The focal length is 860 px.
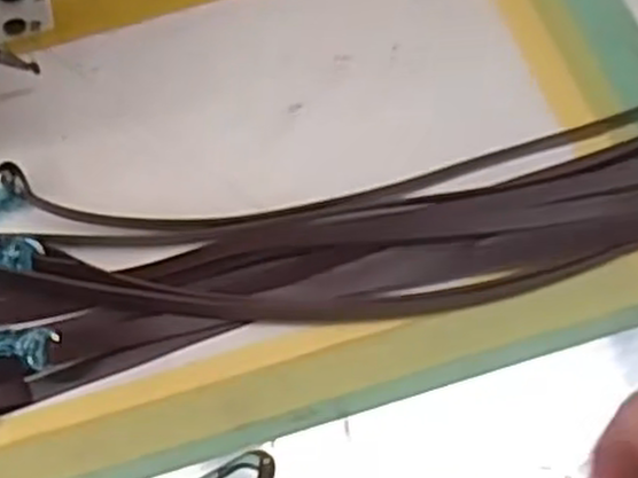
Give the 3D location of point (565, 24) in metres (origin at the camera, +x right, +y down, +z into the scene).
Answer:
(0.147, -0.129, 0.552)

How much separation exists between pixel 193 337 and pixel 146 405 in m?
0.044

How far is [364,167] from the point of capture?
49.1cm

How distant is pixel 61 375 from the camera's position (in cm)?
43.3

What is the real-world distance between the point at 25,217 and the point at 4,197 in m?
0.016

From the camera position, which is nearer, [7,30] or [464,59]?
[7,30]

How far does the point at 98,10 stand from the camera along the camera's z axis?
0.532 meters

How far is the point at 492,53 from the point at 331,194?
140 millimetres

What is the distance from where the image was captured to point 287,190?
1.582 feet

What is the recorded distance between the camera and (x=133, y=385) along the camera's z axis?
432 millimetres

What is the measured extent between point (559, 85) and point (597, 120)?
32 millimetres

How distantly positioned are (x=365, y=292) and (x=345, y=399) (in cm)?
6.0

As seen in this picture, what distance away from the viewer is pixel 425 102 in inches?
20.34

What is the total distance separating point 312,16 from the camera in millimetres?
544

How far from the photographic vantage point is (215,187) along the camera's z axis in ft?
1.576

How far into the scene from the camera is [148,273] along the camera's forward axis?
445 mm

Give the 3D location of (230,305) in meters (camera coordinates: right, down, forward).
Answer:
(-0.048, 0.035, 0.450)

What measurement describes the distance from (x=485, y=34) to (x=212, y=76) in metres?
0.167

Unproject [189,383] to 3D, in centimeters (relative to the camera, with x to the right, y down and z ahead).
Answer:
(-6.7, 7.5, 43.4)
